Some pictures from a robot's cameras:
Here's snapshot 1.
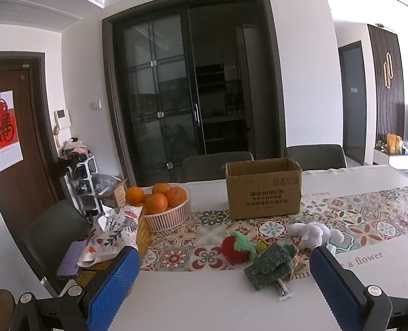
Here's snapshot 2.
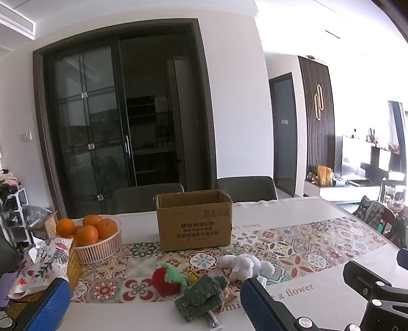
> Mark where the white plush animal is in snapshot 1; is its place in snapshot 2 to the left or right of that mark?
left
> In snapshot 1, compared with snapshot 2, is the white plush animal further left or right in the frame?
right
